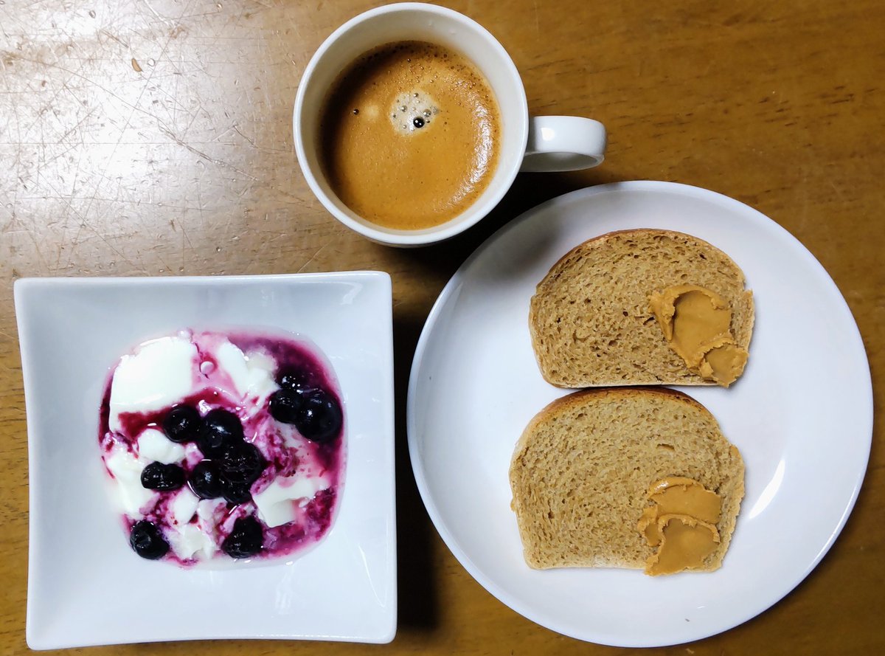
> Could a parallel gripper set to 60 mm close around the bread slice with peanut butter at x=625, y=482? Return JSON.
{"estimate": false}
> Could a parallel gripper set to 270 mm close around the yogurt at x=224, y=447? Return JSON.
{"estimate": true}
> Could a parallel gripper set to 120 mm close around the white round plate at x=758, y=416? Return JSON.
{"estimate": false}
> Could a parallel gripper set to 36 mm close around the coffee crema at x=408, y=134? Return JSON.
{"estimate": false}
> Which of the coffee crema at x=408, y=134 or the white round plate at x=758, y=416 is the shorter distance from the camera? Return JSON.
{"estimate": "coffee crema"}
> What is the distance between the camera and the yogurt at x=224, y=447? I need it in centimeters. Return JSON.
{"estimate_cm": 36.8}
